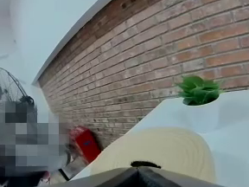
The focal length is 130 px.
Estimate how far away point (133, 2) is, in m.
0.649
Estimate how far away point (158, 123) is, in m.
0.536
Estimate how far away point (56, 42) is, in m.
1.014
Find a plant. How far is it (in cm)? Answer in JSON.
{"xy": [200, 91], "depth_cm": 32.1}
